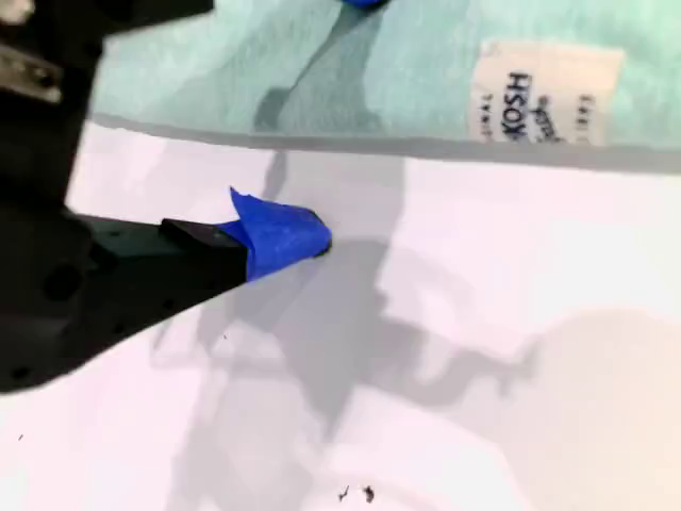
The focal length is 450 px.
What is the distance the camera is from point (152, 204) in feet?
0.585

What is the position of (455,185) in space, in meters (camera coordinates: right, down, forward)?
(0.025, -0.018, 0.123)

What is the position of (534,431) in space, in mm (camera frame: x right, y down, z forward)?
(38, 46, 104)

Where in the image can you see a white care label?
(543, 91)

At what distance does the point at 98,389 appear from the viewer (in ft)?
0.574

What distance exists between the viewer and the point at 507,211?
11.6 cm

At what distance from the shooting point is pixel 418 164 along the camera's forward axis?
0.425 ft

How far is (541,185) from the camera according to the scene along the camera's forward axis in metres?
0.113

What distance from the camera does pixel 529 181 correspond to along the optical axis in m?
0.114

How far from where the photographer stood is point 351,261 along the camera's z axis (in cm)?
13.4

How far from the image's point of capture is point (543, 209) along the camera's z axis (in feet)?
0.367
